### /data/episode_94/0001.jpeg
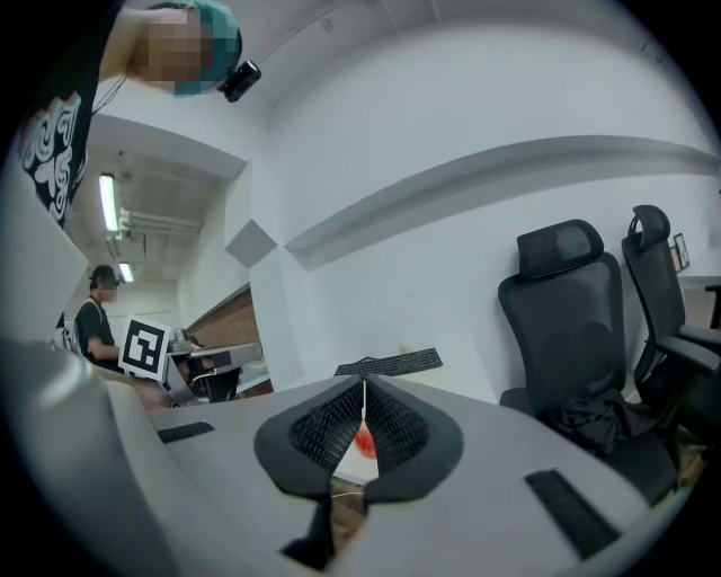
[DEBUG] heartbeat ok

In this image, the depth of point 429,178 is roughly 23.9 inches.
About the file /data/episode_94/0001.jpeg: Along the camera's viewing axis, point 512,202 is 21.0 inches out.
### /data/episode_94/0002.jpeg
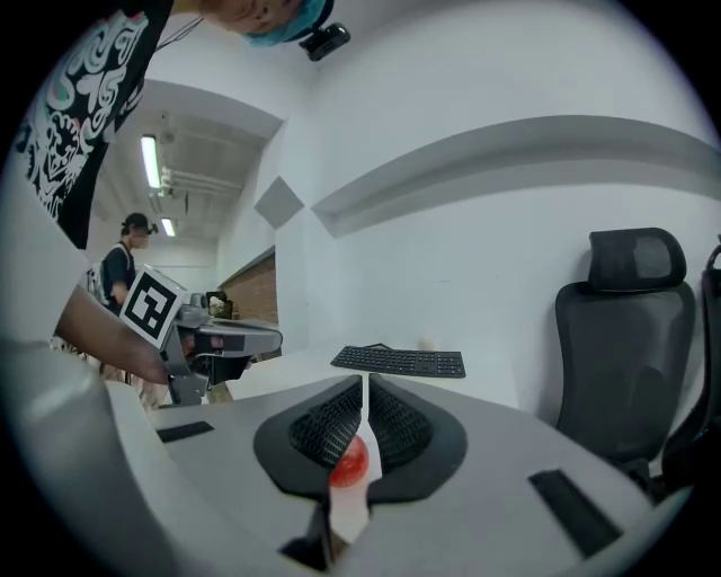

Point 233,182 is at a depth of 86.9 inches.
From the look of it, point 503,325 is 18.1 inches from the camera.
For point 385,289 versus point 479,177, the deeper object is point 385,289.
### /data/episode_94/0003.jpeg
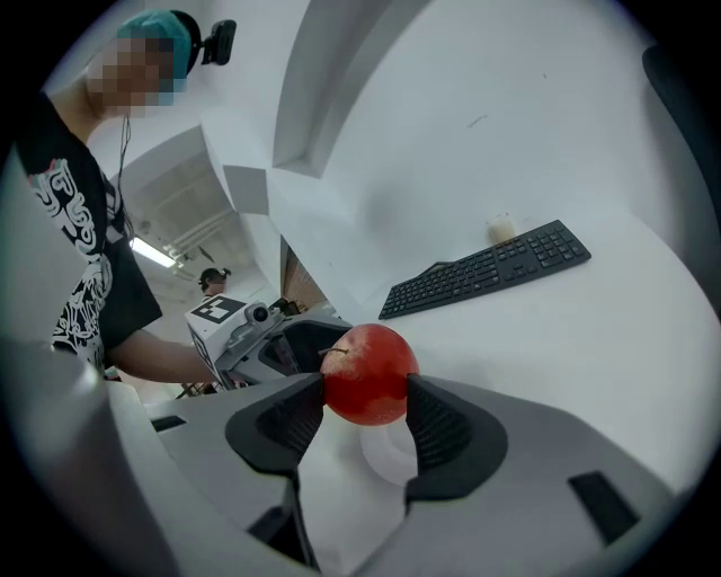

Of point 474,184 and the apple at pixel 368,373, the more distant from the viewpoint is point 474,184.
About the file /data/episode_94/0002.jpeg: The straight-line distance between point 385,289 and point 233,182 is 129.5 inches.
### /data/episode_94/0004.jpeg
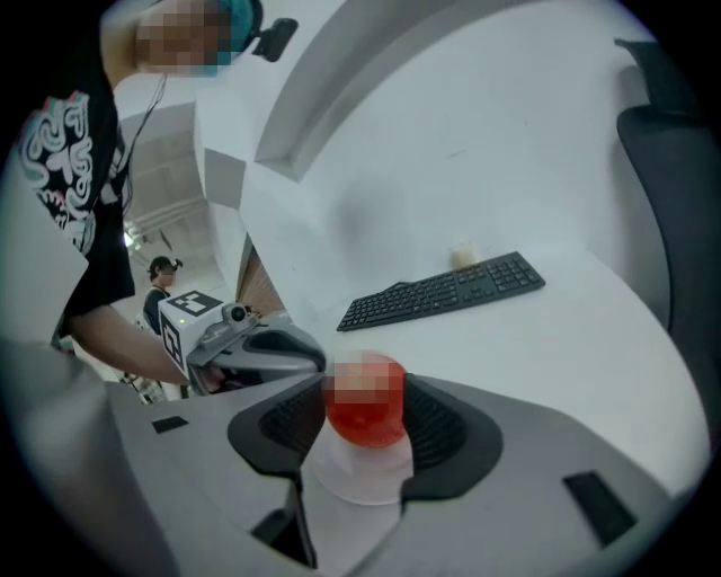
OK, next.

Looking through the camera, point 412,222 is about 18.0 inches away.
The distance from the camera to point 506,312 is 8.4 inches.
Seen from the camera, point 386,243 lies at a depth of 21.5 inches.
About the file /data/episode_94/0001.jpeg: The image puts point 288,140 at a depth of 36.7 inches.
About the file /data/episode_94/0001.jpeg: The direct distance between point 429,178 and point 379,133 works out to 13.4 inches.
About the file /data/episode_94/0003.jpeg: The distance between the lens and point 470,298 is 11.0 inches.
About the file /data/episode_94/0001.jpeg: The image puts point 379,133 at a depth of 24.9 inches.
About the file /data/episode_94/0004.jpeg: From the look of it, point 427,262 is 19.0 inches from the camera.
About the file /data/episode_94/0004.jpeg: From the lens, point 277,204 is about 24.5 inches away.
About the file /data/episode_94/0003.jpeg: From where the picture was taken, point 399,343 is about 4.8 inches away.
